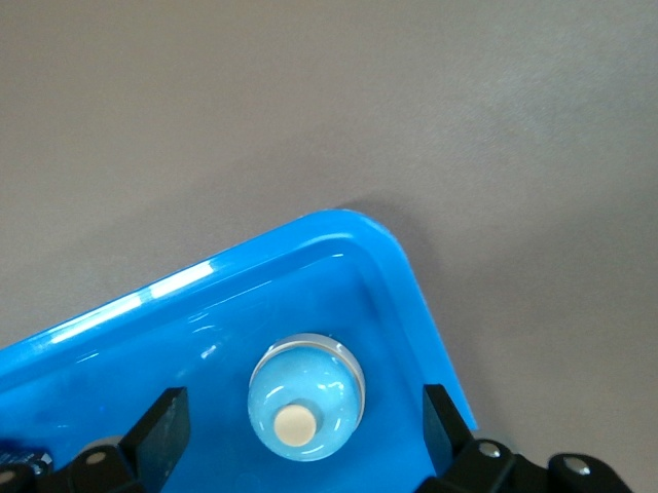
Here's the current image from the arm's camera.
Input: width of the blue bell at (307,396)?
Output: 6.0 cm
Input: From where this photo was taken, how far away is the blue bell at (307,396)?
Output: 19.1 cm
